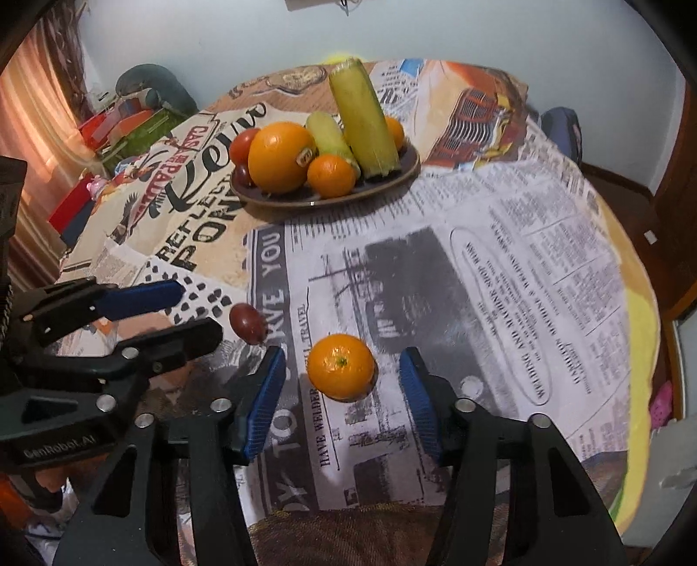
(1) distance from camera to point (309, 413)?
Options: 5 in | 3 in
Solution: 5 in
(2) So how much further back is point (366, 158) than point (272, 334), then?
Options: 2 in | 1 in
Solution: 2 in
(3) For point (225, 300) and point (379, 417), which is farther from the camera?
Options: point (379, 417) | point (225, 300)
Solution: point (225, 300)
(4) How far are point (520, 344) and point (309, 413) from each other?
Options: 8 in | 5 in | 3 in
Solution: 5 in
(5) i need the depth for point (520, 344)
Options: 5 in | 4 in
Solution: 5 in
(6) How far does point (392, 338) lie from the point of view of this shot?
Options: 4 in | 6 in
Solution: 6 in
